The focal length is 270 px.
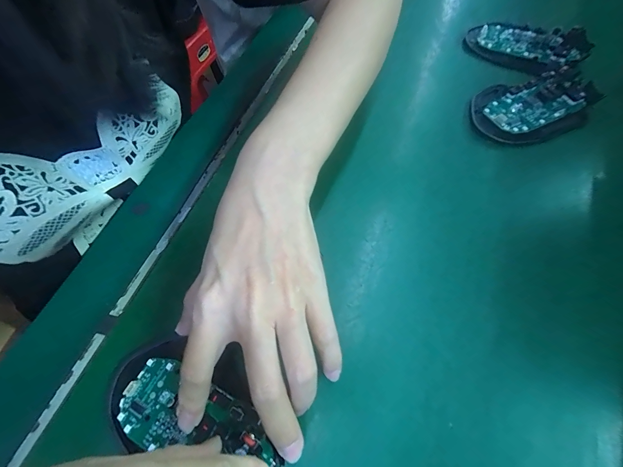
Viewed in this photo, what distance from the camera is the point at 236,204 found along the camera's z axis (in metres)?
0.142

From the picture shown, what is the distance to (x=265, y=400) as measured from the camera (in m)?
0.123

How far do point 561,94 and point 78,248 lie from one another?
0.454m

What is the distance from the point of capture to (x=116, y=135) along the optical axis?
7.36 inches

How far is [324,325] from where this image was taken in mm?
146

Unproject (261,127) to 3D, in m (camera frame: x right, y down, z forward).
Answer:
(-0.029, -0.062, 0.156)

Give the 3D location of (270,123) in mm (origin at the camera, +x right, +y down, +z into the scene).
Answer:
(-24, -64, 156)

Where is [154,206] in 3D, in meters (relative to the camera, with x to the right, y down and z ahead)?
(-0.140, -0.024, 0.239)

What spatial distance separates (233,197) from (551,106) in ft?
0.953

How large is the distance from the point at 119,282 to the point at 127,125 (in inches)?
5.19

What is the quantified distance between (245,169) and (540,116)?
0.882 feet

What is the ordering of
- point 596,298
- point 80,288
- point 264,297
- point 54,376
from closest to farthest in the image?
point 264,297 < point 54,376 < point 80,288 < point 596,298

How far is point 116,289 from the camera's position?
23.0 cm

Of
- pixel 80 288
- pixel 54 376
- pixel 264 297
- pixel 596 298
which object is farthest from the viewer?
pixel 596 298

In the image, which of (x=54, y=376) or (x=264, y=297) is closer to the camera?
(x=264, y=297)

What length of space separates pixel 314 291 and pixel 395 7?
230mm

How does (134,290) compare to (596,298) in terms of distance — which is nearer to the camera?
(134,290)

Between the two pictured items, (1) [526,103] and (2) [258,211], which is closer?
(2) [258,211]

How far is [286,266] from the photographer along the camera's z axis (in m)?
0.139

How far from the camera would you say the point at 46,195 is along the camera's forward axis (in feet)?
0.559

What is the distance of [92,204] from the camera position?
195 mm

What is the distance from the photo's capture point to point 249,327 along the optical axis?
12.9 centimetres

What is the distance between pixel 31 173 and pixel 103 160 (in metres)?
0.039
